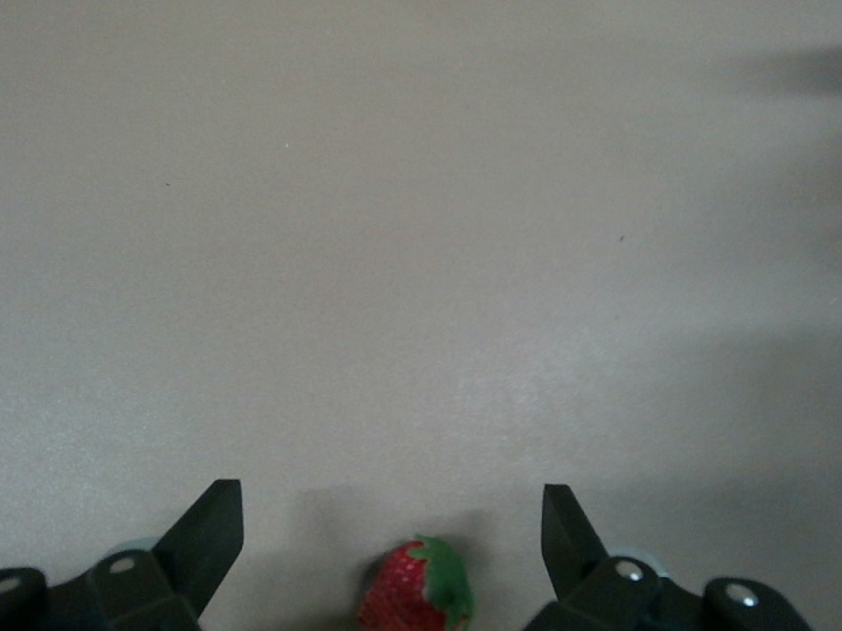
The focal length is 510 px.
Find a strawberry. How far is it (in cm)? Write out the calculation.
Location: (419, 592)
Edge pixels: (374, 583), (467, 583)
Size in pixels = 467 - 374 = 93 px
Real size ≈ 3.1 cm
Depth = focal length * real size / size in pixels = 510 * 3.1 / 93 = 17.0 cm
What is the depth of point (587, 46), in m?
0.264
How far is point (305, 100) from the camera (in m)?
0.231
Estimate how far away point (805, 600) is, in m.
0.188
